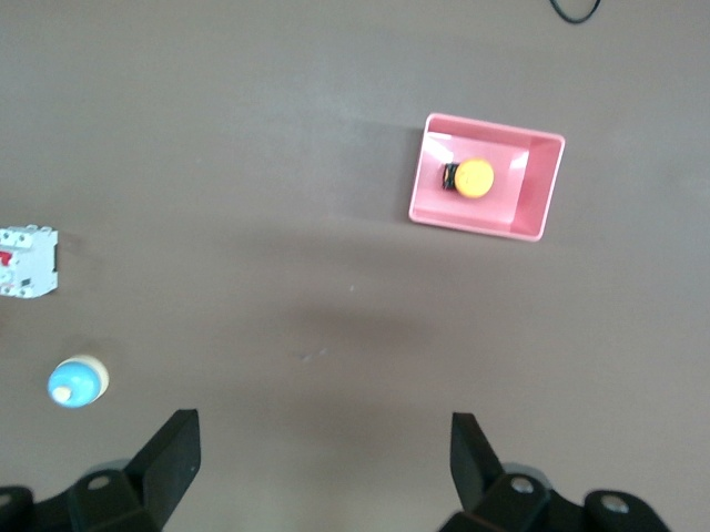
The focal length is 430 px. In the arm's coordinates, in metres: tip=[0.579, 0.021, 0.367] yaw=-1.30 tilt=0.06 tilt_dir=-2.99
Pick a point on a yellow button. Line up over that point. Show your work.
Yellow button: pixel (474, 172)
Going straight down, the gripper lands at: (348, 263)
Error right in the picture: about 0.128 m
Error up in the picture: about 0.105 m
Picture right, in the arm's axes = (cos(yaw), sin(yaw)) = (cos(-1.30), sin(-1.30)) = (0.267, -0.964)
Picture up, in the arm's axes = (-sin(yaw), cos(yaw)) = (0.964, 0.267)
Move = error right * picture right + error up * picture up = 0.128 * (0.267, -0.964) + 0.105 * (0.964, 0.267) = (0.135, -0.095) m
Goal = tip + move = (0.579, 0.021) + (0.135, -0.095) = (0.714, -0.074) m
Distance to move = sqrt(0.135^2 + (-0.095)^2) = 0.165 m
Lined up before moving (within 0.02 m)? 0.165 >= 0.02, so no
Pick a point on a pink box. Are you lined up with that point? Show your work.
Pink box: pixel (524, 157)
Going straight down, the gripper lands at: (348, 263)
Error right in the picture: about 0.210 m
Error up in the picture: about 0.124 m
Picture right, in the arm's axes = (cos(yaw), sin(yaw)) = (cos(-1.30), sin(-1.30)) = (0.267, -0.964)
Picture up, in the arm's axes = (-sin(yaw), cos(yaw)) = (0.964, 0.267)
Move = error right * picture right + error up * picture up = 0.210 * (0.267, -0.964) + 0.124 * (0.964, 0.267) = (0.176, -0.169) m
Goal = tip + move = (0.579, 0.021) + (0.176, -0.169) = (0.755, -0.148) m
Distance to move = sqrt(0.176^2 + (-0.169)^2) = 0.244 m
Lined up (within 0.02 m)? 0.244 >= 0.02, so no
